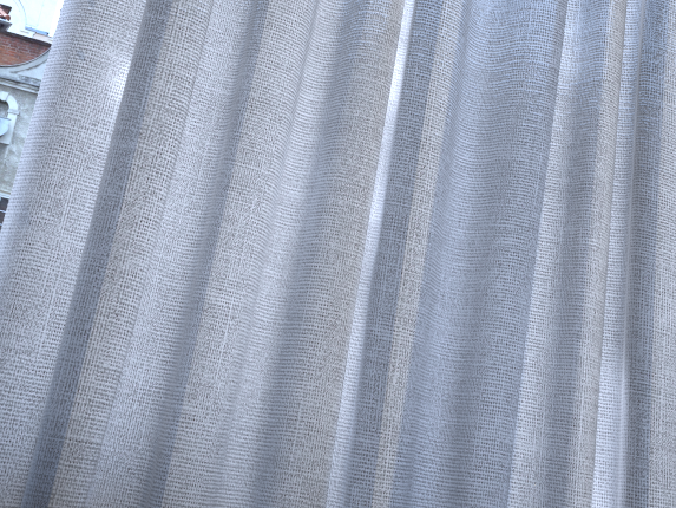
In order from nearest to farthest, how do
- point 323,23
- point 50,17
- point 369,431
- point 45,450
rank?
point 45,450 < point 369,431 < point 323,23 < point 50,17

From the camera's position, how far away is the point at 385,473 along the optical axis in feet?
3.94

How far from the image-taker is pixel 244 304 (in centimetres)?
121

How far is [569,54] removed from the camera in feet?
4.58

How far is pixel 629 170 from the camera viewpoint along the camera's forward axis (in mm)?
1398

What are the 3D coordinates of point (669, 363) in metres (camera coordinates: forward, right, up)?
(1.32, 0.42, -0.14)

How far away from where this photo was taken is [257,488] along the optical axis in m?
1.20

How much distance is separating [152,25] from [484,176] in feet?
1.47

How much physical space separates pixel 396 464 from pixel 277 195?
1.13 feet

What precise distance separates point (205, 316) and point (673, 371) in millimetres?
597

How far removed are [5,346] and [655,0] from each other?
0.95 m

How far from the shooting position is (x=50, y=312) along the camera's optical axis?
3.84 ft

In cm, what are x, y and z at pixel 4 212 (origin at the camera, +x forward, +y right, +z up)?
(156, -48, 6)

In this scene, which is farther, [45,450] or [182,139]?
[182,139]

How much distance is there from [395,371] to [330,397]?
8cm

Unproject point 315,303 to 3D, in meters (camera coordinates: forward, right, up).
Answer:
(1.22, -0.03, -0.06)

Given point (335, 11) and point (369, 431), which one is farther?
point (335, 11)

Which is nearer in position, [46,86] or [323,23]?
[46,86]

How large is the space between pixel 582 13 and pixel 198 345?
69 cm

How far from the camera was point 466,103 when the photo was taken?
136 centimetres

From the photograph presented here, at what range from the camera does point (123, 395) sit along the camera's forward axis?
119cm

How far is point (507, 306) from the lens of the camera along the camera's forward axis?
1269 mm

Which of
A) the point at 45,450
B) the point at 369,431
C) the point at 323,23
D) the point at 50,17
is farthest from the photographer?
the point at 50,17
